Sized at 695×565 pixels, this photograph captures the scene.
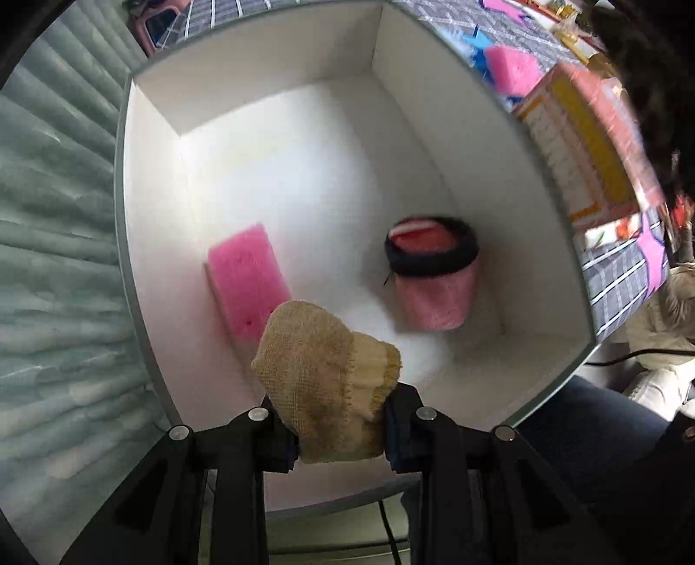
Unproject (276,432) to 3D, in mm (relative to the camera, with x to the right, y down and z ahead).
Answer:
(-21, 43, 75)

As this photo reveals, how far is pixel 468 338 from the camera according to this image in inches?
7.27

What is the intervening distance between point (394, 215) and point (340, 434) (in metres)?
0.159

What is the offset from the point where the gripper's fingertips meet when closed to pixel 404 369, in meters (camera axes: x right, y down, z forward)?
(0.045, 0.017, 0.051)

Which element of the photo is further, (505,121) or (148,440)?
(148,440)

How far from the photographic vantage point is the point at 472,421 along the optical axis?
109 millimetres

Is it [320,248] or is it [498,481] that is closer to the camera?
[498,481]

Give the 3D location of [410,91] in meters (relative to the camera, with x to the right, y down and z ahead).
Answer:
(0.056, -0.165, 0.164)

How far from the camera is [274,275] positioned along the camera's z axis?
0.558ft

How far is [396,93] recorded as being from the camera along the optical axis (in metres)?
0.182

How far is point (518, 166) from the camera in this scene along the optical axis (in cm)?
10.8

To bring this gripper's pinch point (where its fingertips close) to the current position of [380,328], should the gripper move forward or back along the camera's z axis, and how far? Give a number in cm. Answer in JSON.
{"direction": "forward", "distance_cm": 5.4}

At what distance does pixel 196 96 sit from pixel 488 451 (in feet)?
0.930

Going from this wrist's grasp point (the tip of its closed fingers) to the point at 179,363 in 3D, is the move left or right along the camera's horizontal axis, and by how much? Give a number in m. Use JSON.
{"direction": "left", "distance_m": 0.077}

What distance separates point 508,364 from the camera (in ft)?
0.455

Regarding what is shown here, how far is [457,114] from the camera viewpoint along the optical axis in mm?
132

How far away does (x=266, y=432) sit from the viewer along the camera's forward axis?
0.075 metres

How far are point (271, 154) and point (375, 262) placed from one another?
0.120m

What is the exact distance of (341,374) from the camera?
8.0cm

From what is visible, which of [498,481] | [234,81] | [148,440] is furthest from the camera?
[148,440]

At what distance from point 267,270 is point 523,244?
0.534 feet

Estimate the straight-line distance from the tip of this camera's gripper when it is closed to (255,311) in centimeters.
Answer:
7.0

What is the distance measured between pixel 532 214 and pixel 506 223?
0.026 meters

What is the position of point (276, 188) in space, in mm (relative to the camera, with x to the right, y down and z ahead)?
(-49, -81, 187)

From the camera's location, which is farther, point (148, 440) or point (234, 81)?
point (148, 440)

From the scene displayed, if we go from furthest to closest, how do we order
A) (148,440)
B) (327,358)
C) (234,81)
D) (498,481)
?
1. (148,440)
2. (234,81)
3. (327,358)
4. (498,481)

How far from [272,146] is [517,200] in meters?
0.184
